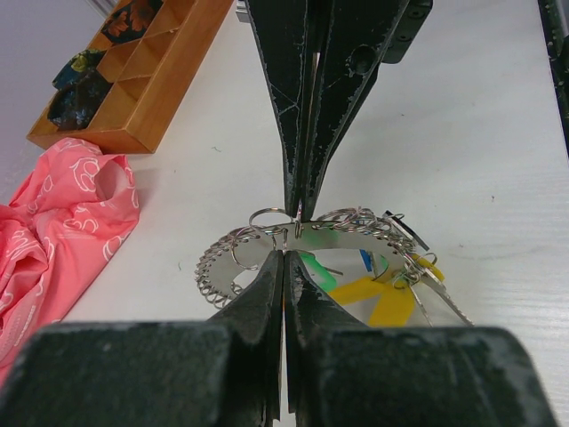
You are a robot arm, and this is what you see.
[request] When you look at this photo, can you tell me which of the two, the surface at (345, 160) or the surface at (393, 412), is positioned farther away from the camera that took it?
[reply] the surface at (345, 160)
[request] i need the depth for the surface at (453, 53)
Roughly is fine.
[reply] 300 millimeters or so.
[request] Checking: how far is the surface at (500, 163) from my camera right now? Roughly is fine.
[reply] It's about 238 millimeters away.
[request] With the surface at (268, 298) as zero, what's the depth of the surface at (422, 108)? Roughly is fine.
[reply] It's 195 millimeters farther away.
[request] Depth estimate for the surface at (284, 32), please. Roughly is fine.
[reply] It's about 102 millimeters away.
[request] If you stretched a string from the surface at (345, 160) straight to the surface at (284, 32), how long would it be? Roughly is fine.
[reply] Estimated: 202 millimeters.
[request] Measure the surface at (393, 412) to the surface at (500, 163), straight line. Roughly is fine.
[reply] Just about 256 millimeters.
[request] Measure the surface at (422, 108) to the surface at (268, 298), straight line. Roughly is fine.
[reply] Estimated: 253 millimeters.
